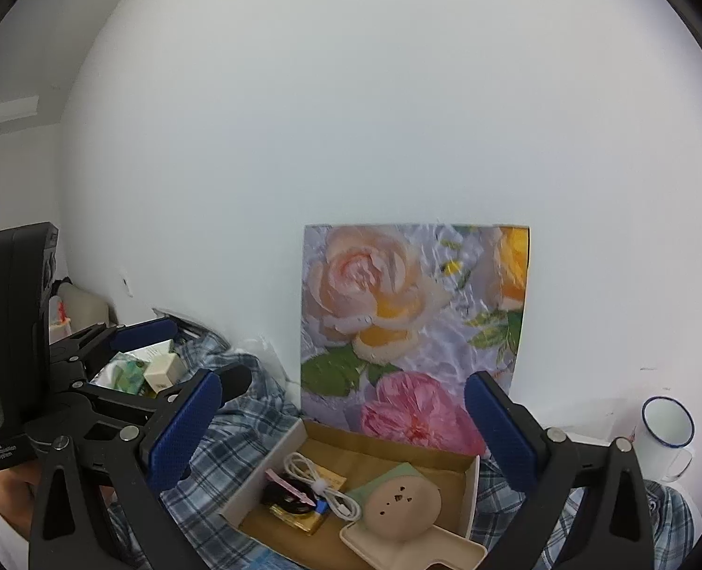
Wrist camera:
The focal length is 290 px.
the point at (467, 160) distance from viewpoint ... 29 cm.
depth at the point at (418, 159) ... 32 cm.
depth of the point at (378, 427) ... 36 cm.
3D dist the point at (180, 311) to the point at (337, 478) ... 59 cm.
